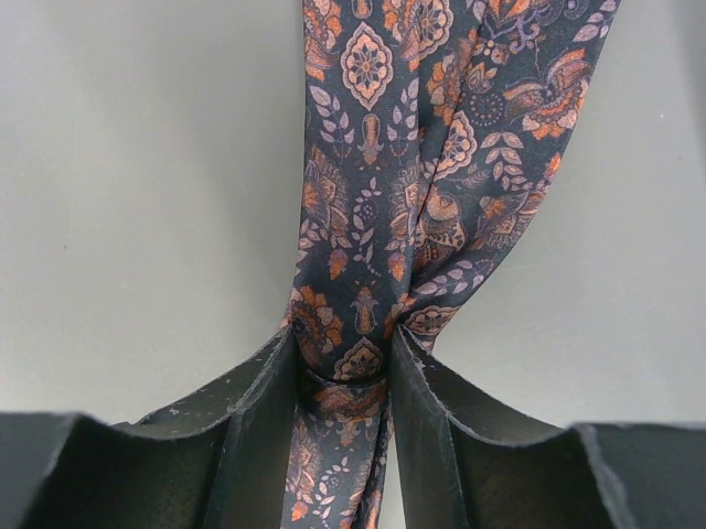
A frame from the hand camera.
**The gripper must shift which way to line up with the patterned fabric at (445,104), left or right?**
Right for the patterned fabric at (445,104).

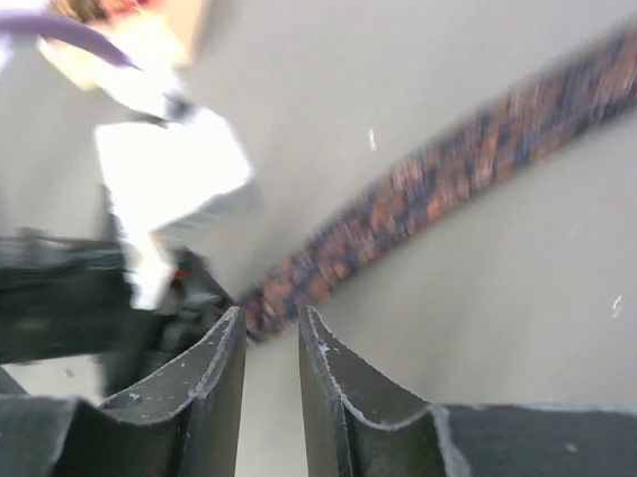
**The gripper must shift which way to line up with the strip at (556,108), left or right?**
Right for the strip at (556,108).

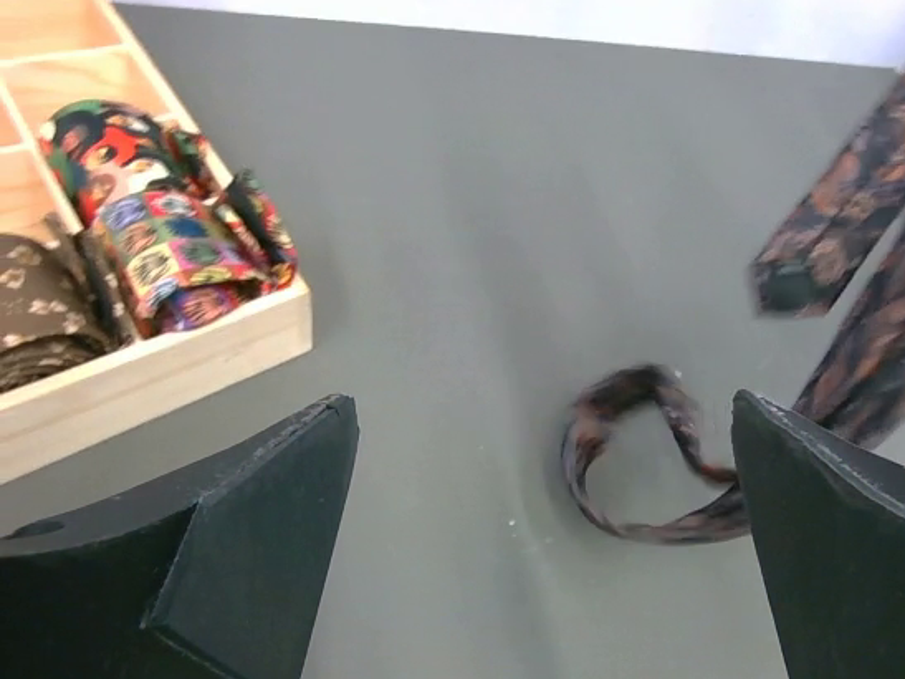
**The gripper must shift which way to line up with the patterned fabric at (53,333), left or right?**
Left for the patterned fabric at (53,333).

